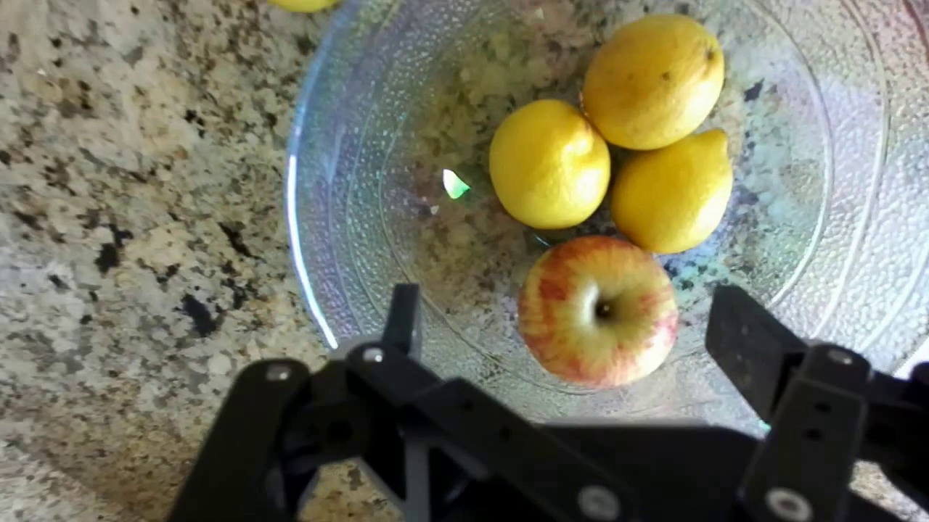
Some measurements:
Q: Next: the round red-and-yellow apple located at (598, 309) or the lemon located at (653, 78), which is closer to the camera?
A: The lemon.
